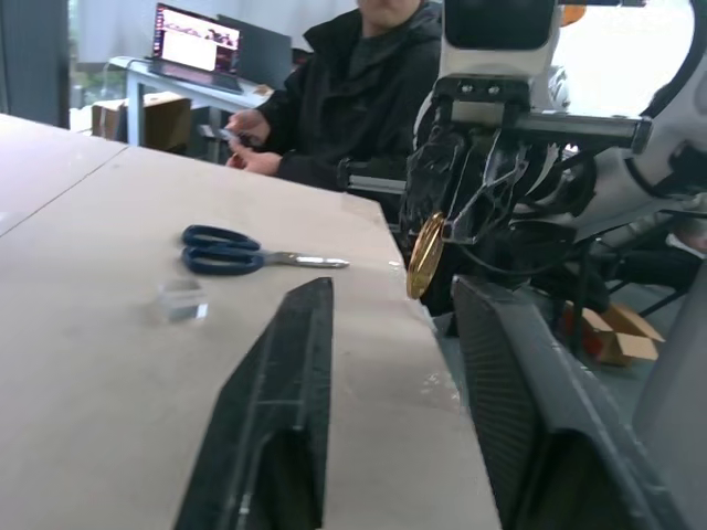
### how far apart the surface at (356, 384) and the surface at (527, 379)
Roughly 252mm

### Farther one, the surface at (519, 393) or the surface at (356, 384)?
The surface at (356, 384)

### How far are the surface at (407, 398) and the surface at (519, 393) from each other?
Roughly 255mm

